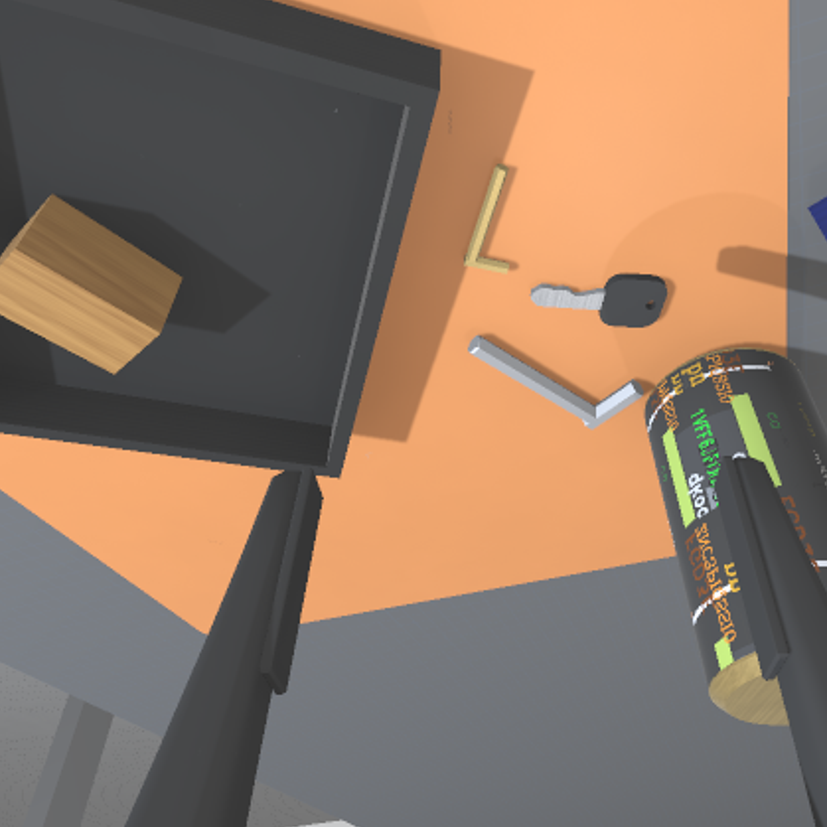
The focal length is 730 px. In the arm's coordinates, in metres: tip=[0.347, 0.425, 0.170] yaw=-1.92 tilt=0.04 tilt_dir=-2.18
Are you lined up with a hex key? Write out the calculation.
Hex key: at (484, 225)
Where the gripper would land: (495, 180)
Error right in the picture: about -0.005 m
Error up in the picture: about -0.017 m
Picture right, in the arm's axes = (cos(yaw), sin(yaw)) = (cos(-1.92), sin(-1.92)) = (-0.342, -0.940)
Picture up, in the arm's axes = (-sin(yaw), cos(yaw)) = (0.940, -0.342)
Move = error right * picture right + error up * picture up = -0.005 * (-0.342, -0.940) + (-0.017) * (0.940, -0.342) = (-0.014, 0.011) m
New position = tip + move = (0.347, 0.425) + (-0.014, 0.011) = (0.333, 0.436) m
Distance to move = sqrt((-0.014)^2 + 0.011^2) = 0.018 m
Lined up (within 0.02 m)? 0.018 < 0.02, so yes
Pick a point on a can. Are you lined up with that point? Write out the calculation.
Can: at (818, 498)
Where the gripper would land: (495, 180)
Error right in the picture: about 0.097 m
Error up in the picture: about -0.081 m
Picture right, in the arm's axes = (cos(yaw), sin(yaw)) = (cos(-1.92), sin(-1.92)) = (-0.342, -0.940)
Picture up, in the arm's axes = (-sin(yaw), cos(yaw)) = (0.940, -0.342)
Move = error right * picture right + error up * picture up = 0.097 * (-0.342, -0.940) + (-0.081) * (0.940, -0.342) = (-0.109, -0.063) m
New position = tip + move = (0.347, 0.425) + (-0.109, -0.063) = (0.238, 0.362) m
Distance to move = sqrt((-0.109)^2 + (-0.063)^2) = 0.126 m
Lined up (within 0.02 m)? 0.126 >= 0.02, so no
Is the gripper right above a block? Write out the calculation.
Block: at (79, 287)
Where the gripper would land: (495, 180)
Error right in the picture: about -0.122 m
Error up in the picture: about -0.012 m
Picture right, in the arm's axes = (cos(yaw), sin(yaw)) = (cos(-1.92), sin(-1.92)) = (-0.342, -0.940)
Picture up, in the arm's axes = (-sin(yaw), cos(yaw)) = (0.940, -0.342)
Move = error right * picture right + error up * picture up = -0.122 * (-0.342, -0.940) + (-0.012) * (0.940, -0.342) = (0.030, 0.119) m
New position = tip + move = (0.347, 0.425) + (0.030, 0.119) = (0.377, 0.544) m
Distance to move = sqrt(0.030^2 + 0.119^2) = 0.123 m
Lined up (within 0.02 m)? 0.123 >= 0.02, so no
